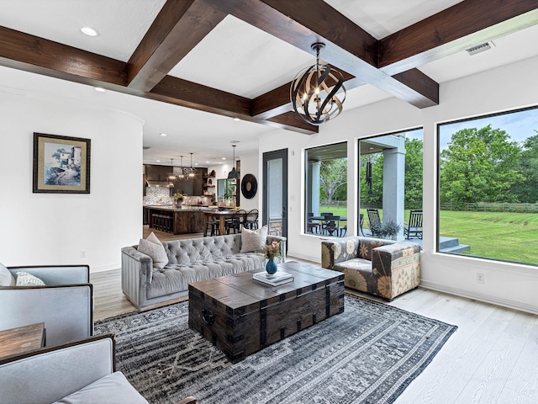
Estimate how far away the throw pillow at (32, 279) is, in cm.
226.4
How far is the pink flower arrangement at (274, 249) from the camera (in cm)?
294.3
